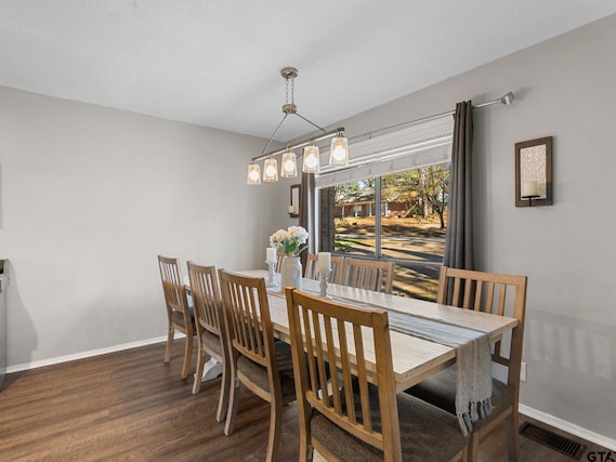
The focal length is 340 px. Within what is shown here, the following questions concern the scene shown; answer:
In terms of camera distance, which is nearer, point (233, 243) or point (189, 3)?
point (189, 3)

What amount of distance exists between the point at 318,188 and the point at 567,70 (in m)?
2.44

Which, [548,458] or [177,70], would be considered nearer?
[548,458]

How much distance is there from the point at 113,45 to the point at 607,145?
3141mm

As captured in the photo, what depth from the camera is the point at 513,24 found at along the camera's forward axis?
2.10 metres

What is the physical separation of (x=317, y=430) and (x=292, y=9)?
214 centimetres

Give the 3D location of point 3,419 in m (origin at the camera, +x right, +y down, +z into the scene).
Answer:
(-1.99, 1.23, 2.14)

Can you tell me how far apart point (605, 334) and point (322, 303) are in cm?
189

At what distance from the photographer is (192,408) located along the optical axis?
7.61ft

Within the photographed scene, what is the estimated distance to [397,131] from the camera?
124 inches

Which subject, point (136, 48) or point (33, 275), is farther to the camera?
point (33, 275)

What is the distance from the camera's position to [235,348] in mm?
2069

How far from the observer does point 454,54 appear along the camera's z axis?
7.98 ft

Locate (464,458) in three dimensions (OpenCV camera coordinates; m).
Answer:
(0.67, 0.97, 1.49)

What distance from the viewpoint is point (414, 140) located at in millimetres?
2989

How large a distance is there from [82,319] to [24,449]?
1498mm

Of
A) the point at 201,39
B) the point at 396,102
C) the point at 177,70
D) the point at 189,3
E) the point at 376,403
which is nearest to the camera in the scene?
the point at 376,403

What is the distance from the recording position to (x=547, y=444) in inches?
80.3

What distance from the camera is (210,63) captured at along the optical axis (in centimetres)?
250

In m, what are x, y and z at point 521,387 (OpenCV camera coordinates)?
(1.45, 1.07, 2.39)

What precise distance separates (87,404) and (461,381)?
245 cm

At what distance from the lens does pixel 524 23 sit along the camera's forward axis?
6.86 ft

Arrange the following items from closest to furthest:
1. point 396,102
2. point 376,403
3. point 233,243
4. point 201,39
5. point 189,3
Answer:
point 376,403, point 189,3, point 201,39, point 396,102, point 233,243
